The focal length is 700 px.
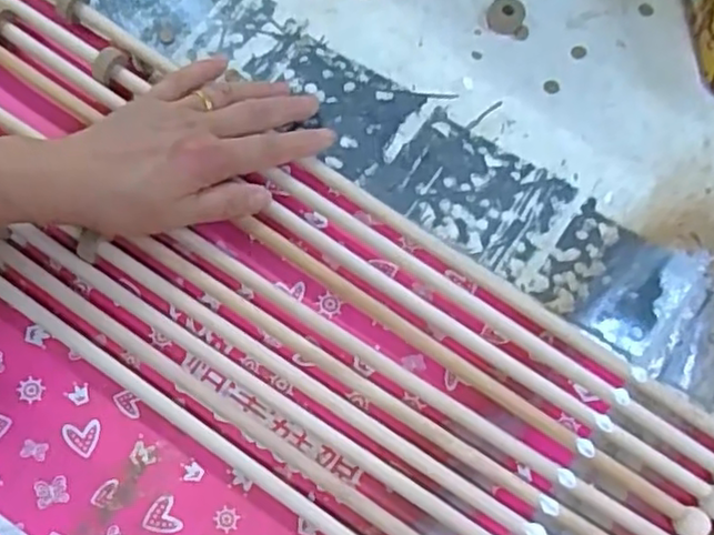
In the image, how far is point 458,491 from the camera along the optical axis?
40.9cm

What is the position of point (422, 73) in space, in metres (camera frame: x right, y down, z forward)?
(0.041, -0.132, 0.520)

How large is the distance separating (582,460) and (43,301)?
13.29 inches

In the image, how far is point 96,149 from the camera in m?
0.392

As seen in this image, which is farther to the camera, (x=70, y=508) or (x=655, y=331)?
(x=655, y=331)

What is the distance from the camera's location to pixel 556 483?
41.5cm

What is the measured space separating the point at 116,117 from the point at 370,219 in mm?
172

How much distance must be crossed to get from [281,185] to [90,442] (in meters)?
0.200

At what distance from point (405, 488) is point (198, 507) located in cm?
12.1

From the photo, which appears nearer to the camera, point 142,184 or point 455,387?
point 142,184

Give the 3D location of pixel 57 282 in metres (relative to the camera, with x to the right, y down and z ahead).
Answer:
(-0.186, 0.009, 0.415)

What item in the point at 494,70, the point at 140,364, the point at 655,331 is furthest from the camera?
the point at 494,70

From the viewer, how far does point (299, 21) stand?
0.519m

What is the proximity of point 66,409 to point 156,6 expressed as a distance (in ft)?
0.958

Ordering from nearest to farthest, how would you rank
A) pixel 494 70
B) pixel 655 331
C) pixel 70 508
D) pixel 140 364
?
1. pixel 70 508
2. pixel 140 364
3. pixel 655 331
4. pixel 494 70

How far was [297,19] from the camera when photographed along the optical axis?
1.705 ft

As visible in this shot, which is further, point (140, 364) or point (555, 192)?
point (555, 192)

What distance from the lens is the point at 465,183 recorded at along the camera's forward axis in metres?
0.493

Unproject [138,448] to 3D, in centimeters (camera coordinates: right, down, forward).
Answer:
(-12.9, 10.7, 39.0)

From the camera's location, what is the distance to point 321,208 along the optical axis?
0.464 meters

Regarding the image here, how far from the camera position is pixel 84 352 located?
40.4 centimetres

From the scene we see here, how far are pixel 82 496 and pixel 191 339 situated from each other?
112mm

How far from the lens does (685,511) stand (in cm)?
42.1
